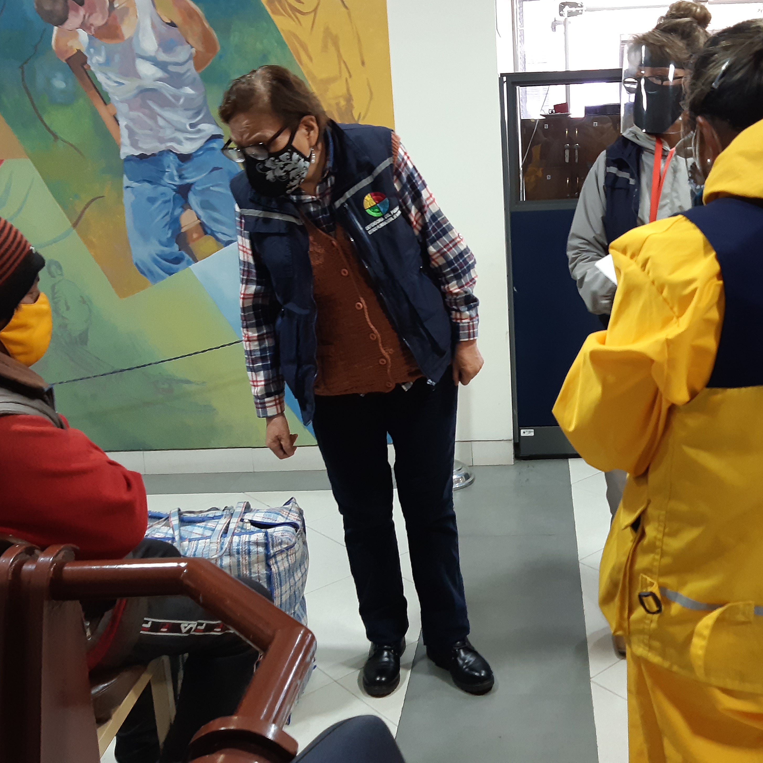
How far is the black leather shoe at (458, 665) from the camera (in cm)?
234.1
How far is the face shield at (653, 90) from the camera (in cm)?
206.0
